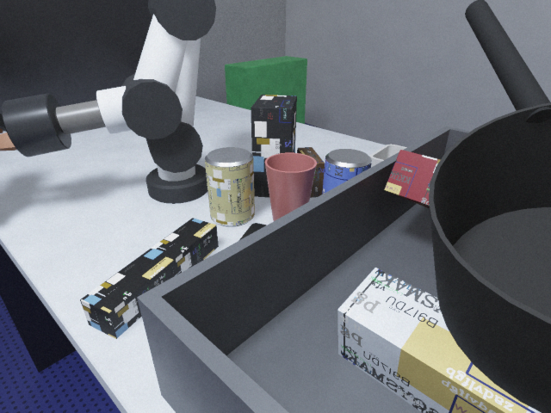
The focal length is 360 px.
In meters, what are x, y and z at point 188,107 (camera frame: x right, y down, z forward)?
(-0.144, -0.164, 0.595)

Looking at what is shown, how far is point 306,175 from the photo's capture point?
0.527 meters

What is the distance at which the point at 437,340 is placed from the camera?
289 millimetres

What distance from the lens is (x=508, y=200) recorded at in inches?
13.36

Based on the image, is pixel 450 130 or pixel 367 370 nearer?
pixel 367 370

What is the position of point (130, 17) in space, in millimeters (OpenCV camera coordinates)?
(-459, -598, 1141)

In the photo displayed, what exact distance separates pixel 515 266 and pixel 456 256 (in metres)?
0.143

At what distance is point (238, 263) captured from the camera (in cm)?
32.6

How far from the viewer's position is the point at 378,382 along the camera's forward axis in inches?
13.31

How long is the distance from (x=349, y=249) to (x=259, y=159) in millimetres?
234

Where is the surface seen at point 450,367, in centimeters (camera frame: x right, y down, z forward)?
(13.2, 12.1, 27.1)

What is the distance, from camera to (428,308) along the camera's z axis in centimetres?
31.4

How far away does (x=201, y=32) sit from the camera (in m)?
0.536

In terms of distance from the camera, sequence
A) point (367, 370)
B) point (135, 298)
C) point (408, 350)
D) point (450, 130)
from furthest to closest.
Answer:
point (450, 130), point (135, 298), point (367, 370), point (408, 350)

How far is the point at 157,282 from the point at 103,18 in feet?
3.305

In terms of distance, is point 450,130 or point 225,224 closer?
point 225,224

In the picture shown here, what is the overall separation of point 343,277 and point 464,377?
0.212 m

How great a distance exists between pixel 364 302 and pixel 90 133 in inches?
36.31

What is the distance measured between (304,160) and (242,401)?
1.394 feet

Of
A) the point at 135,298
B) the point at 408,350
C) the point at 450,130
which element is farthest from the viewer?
the point at 450,130

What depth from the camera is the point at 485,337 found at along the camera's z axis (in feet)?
0.750

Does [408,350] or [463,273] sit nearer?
[463,273]

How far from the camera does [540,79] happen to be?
2277 millimetres
